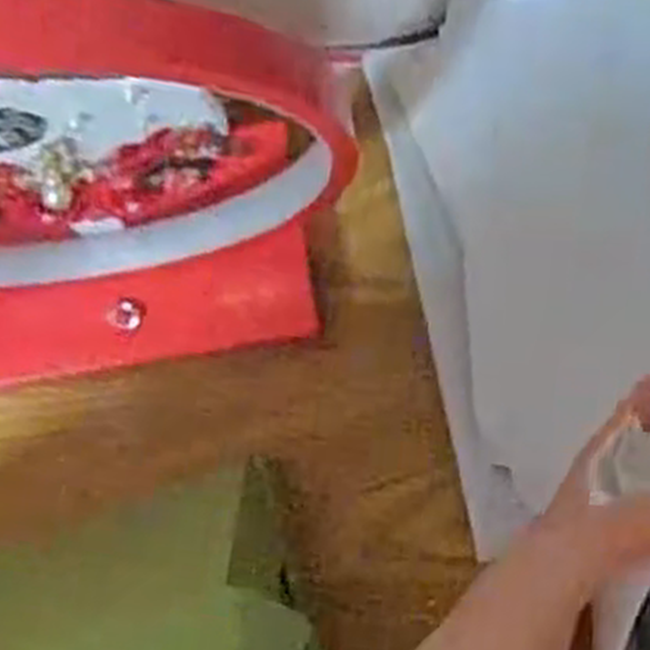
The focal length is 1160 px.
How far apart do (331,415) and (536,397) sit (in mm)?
103

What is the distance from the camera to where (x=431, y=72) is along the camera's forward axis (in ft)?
1.724

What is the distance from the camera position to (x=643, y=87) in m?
0.530

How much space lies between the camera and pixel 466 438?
1.647 feet

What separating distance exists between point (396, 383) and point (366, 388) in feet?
0.047

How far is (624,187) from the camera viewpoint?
529 mm

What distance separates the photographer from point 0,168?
1.475 ft

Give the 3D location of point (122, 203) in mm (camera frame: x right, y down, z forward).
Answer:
(-83, -49, 492)

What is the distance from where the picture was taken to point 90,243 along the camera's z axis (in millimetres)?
534

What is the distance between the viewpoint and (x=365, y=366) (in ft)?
1.816

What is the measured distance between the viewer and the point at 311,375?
1.831ft

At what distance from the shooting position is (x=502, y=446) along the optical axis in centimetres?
49.7

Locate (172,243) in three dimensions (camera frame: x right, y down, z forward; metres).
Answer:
(-0.069, -0.036, 0.538)

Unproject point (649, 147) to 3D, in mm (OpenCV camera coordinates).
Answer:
(146, -79, 529)

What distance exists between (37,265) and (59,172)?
0.337 feet
